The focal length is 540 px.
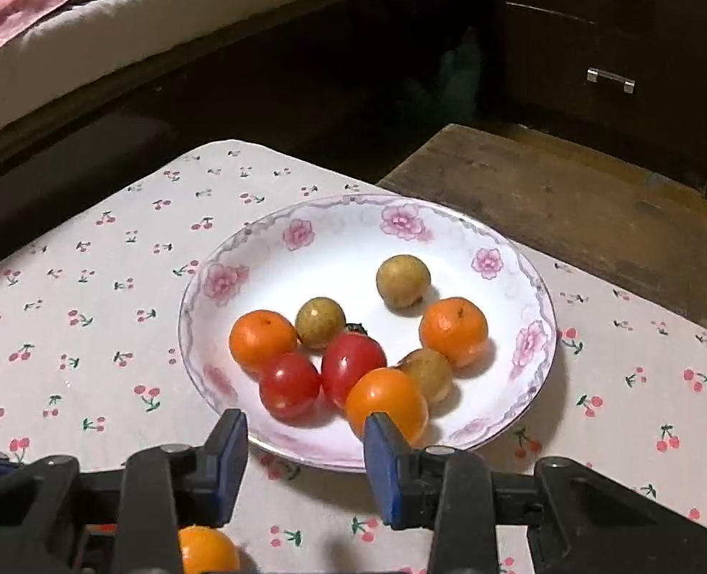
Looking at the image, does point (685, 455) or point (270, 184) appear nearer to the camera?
point (685, 455)

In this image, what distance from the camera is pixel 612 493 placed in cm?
7.8

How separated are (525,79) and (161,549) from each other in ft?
3.478

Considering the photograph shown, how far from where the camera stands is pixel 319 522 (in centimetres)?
21.1

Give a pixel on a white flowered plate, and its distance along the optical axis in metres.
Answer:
[508,260], 0.287 metres

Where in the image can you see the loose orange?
(207,563)

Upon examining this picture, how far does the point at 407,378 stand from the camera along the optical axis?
0.213 meters

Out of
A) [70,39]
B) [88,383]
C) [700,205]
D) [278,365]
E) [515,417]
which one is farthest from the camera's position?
[700,205]

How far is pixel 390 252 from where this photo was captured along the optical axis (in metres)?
0.324

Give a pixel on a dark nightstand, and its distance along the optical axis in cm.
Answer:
(631, 15), 75.6 cm

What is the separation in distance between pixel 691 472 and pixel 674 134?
2.772 feet

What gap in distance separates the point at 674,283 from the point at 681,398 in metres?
0.120

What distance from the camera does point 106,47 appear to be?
14.69 inches

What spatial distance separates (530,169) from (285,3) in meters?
0.318

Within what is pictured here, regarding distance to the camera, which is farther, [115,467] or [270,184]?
[270,184]

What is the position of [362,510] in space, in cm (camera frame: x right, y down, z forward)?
(0.5, 9.5, 21.5)

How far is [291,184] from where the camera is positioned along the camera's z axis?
399mm

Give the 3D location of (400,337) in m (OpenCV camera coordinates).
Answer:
(0.025, 0.026, 0.279)

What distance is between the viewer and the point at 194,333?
25.1cm

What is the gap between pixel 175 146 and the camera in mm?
468
